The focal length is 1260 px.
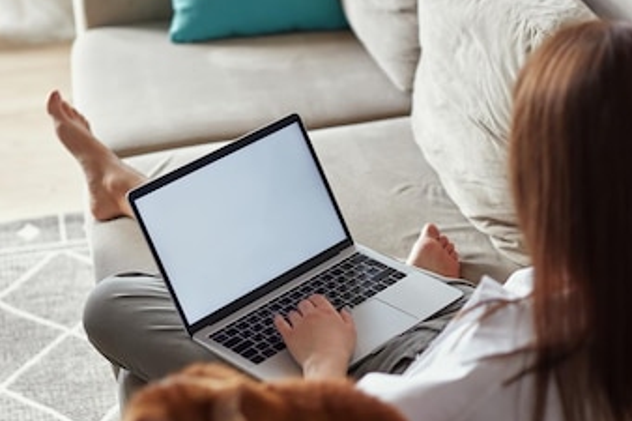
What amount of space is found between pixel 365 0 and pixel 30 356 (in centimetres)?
100

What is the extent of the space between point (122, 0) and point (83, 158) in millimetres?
840

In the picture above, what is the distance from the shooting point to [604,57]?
1104mm

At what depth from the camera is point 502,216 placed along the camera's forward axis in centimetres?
196

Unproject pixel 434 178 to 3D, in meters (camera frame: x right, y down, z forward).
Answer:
(0.21, -0.06, 2.22)

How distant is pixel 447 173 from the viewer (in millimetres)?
2121

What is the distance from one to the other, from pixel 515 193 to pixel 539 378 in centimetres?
17

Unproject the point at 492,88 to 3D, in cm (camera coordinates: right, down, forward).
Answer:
(28, -19, 196)

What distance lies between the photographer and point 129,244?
2.08m

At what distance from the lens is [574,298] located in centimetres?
114

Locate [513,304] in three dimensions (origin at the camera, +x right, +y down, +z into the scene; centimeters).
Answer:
(19, 9, 120)

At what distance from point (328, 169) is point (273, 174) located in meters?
0.41

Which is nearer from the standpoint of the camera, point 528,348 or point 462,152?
point 528,348

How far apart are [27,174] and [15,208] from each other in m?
0.18

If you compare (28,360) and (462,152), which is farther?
(28,360)

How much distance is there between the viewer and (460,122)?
6.77ft

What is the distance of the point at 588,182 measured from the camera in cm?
110

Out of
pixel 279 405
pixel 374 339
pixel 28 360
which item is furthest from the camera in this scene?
pixel 28 360

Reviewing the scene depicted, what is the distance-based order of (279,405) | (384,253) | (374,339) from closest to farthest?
1. (279,405)
2. (374,339)
3. (384,253)

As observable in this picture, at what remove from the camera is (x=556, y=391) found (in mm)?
1188

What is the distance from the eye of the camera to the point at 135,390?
176 cm

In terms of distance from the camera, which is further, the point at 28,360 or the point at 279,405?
the point at 28,360

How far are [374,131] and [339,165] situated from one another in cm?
18
